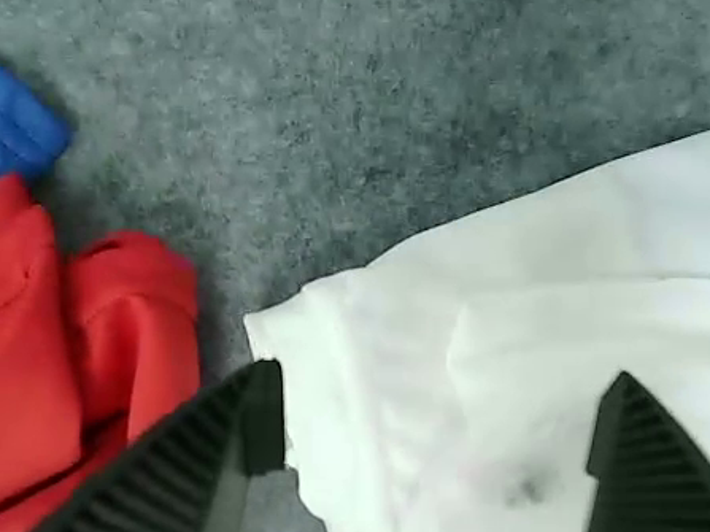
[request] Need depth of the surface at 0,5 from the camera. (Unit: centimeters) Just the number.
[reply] 22
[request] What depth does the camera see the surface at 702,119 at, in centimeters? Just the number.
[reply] 22
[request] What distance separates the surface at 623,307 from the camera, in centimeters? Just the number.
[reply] 21
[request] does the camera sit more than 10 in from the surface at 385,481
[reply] Nope.
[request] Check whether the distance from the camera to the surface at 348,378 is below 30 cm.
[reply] Yep.
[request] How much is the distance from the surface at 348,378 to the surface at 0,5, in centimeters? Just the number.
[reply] 16
